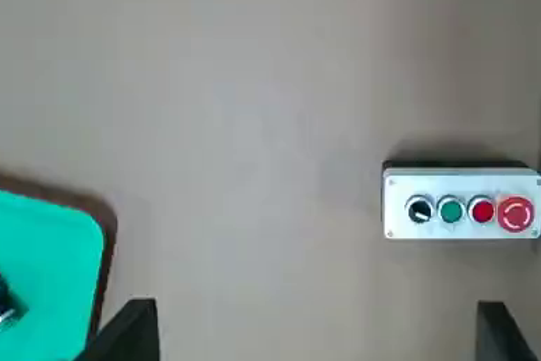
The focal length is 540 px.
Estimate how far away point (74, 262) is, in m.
0.657
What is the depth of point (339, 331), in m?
0.681
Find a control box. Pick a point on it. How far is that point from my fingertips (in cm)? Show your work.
Where the fingertips would meet: pixel (320, 310), depth ≈ 15.6 cm
Control box: pixel (428, 202), depth ≈ 57.4 cm
Ahead = object depth - fingertip depth = 57.4 - 15.6 = 41.8 cm
Right of the fingertips ≈ 9.2 cm
Down from the fingertips ≈ 2.2 cm
Distance = √(ahead² + right² + down²) = √(41.8² + 9.2² + 2.2²) = 42.9 cm
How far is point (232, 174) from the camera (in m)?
0.643
